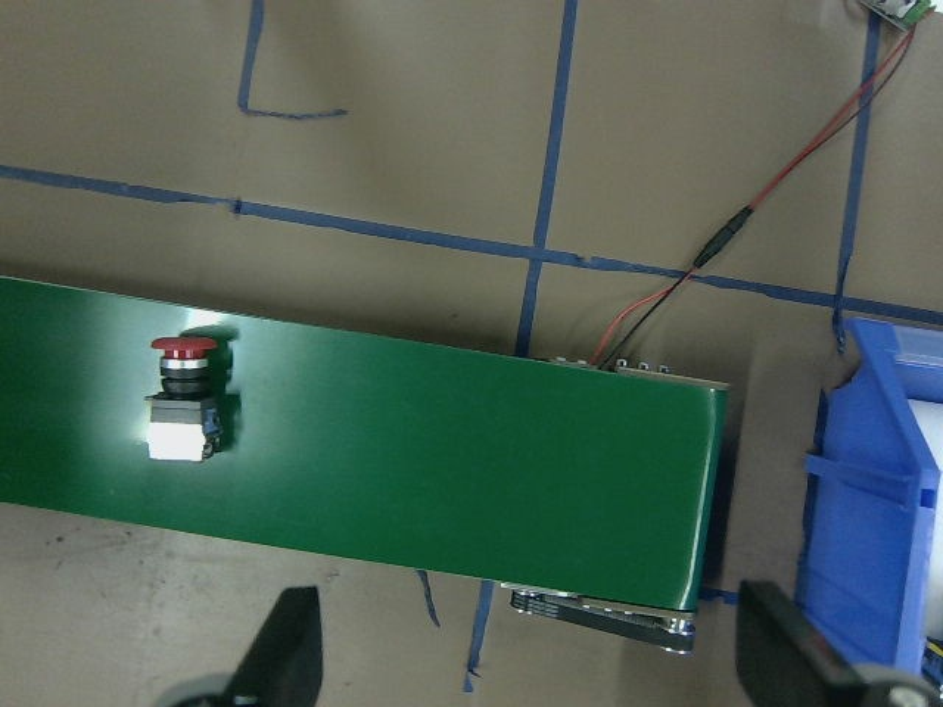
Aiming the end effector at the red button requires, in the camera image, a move up.
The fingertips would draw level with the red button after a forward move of 28.1 cm.
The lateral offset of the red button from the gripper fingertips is 20.1 cm to the left.
